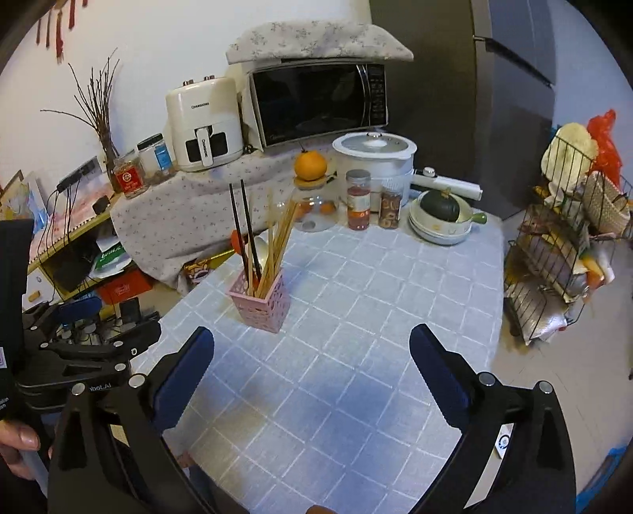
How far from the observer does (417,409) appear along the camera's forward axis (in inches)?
11.54

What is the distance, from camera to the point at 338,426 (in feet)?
0.967

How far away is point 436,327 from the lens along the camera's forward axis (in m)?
0.390

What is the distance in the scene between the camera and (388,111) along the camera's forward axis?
0.866m

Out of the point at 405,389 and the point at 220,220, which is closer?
the point at 405,389

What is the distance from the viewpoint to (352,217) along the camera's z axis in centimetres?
58.9

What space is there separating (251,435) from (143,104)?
42.50 inches

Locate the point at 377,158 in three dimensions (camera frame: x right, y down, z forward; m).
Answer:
(0.156, -0.246, 0.530)

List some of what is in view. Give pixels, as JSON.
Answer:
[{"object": "wire rack", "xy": [565, 253]}]

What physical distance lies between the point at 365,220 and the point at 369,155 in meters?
0.163

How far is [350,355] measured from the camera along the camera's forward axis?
0.378 meters

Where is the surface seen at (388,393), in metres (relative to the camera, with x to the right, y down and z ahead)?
(0.116, 0.201, 0.321)

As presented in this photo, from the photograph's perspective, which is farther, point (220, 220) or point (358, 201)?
point (220, 220)

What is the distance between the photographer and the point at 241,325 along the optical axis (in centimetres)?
44.2

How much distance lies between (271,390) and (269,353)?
6.8 cm

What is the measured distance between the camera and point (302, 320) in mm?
440

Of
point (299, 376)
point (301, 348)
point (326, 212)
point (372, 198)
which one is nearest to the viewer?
point (299, 376)

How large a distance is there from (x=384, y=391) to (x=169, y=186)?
30.70 inches
